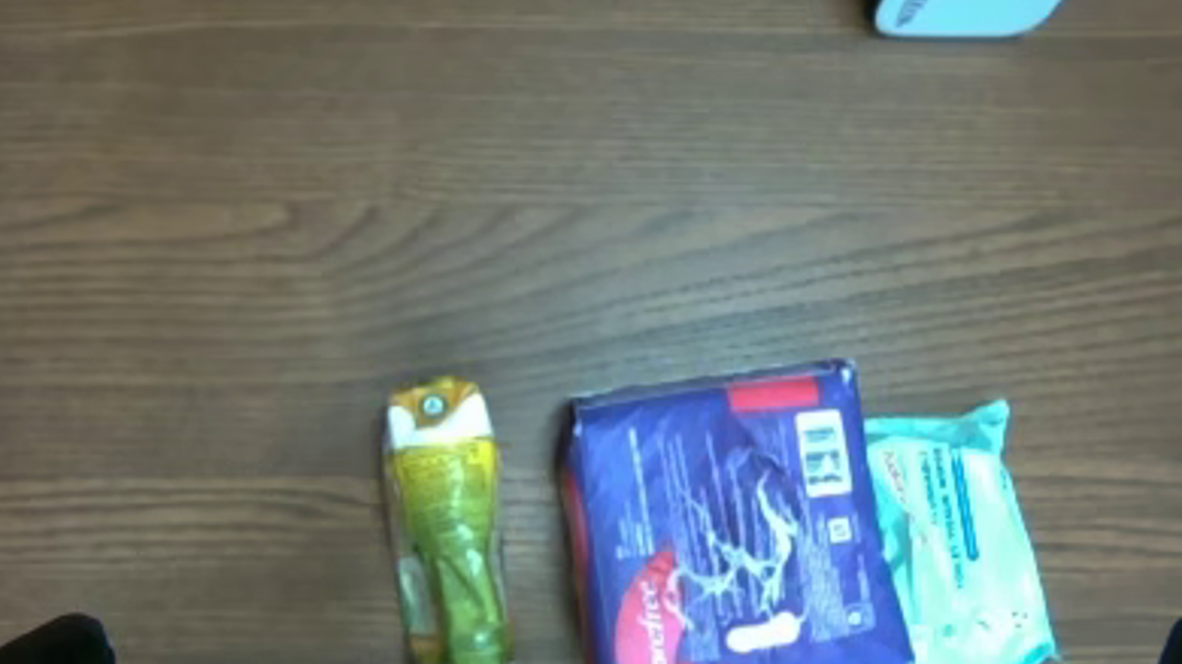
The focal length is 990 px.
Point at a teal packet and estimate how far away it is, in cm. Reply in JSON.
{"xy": [959, 553], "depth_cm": 41.5}
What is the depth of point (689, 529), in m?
0.379
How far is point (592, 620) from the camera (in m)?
0.382
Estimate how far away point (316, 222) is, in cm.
44.7
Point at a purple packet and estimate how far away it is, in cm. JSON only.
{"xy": [728, 574], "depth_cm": 37.6}
